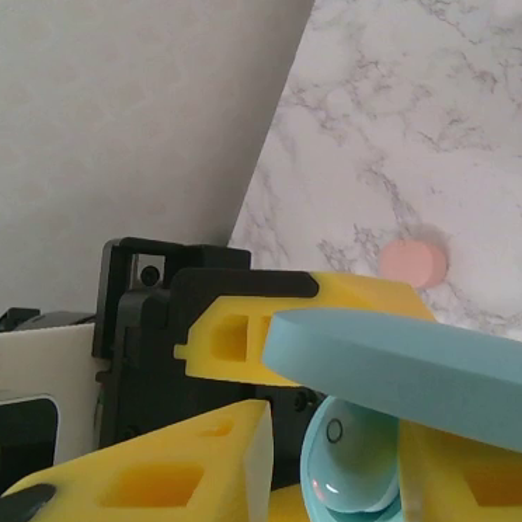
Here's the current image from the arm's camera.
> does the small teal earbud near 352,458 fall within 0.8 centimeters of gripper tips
no
